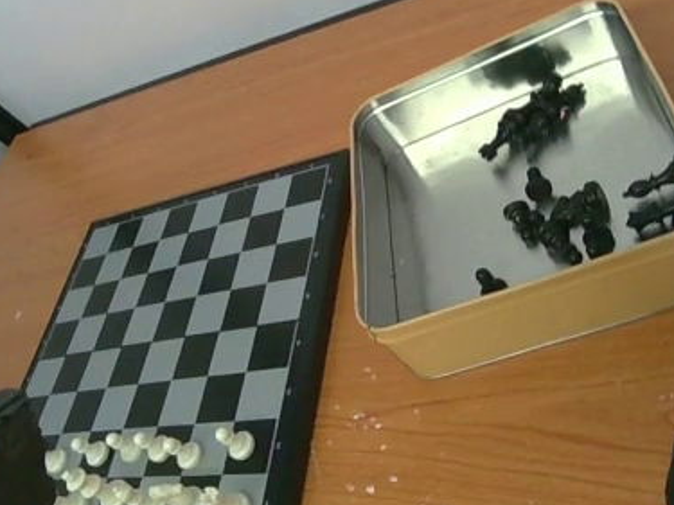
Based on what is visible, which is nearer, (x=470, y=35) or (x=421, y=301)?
(x=421, y=301)

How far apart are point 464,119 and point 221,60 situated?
364 millimetres

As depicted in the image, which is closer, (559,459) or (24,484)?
(24,484)

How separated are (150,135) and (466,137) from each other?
379 millimetres

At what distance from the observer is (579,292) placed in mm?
328

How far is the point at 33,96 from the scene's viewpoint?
0.925m

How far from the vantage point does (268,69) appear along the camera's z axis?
673mm

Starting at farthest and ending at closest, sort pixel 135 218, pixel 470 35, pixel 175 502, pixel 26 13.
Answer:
pixel 26 13 > pixel 135 218 > pixel 470 35 > pixel 175 502

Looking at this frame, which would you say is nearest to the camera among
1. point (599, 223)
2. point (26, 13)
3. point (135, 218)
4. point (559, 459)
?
point (559, 459)

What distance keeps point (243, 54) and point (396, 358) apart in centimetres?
43.2

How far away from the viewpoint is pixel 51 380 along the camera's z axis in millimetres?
555

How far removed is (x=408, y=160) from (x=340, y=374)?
160mm

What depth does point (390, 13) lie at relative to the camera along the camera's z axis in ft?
2.013

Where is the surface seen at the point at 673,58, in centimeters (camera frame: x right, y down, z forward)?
(20.9, -12.0, 42.2)

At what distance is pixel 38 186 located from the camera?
31.70 inches

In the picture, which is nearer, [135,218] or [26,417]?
[26,417]

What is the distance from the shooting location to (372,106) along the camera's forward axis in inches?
18.44

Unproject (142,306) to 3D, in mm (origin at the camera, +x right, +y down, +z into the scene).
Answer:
(-147, 40, 543)

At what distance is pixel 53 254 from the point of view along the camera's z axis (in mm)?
699

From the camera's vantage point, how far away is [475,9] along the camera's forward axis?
0.553 m

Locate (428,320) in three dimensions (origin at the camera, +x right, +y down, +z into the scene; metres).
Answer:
(0.045, 0.033, 0.347)

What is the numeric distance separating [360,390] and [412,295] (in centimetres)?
6.4

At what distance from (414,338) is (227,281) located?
0.617ft
